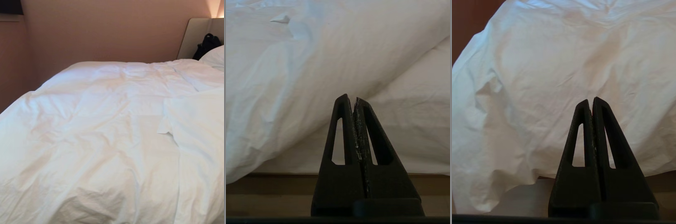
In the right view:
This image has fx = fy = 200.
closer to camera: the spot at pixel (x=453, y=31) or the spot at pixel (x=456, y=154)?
the spot at pixel (x=456, y=154)
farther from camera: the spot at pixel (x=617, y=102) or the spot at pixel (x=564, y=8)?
the spot at pixel (x=564, y=8)
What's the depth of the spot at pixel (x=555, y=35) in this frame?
17.6 inches
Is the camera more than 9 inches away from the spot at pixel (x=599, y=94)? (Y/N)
Y
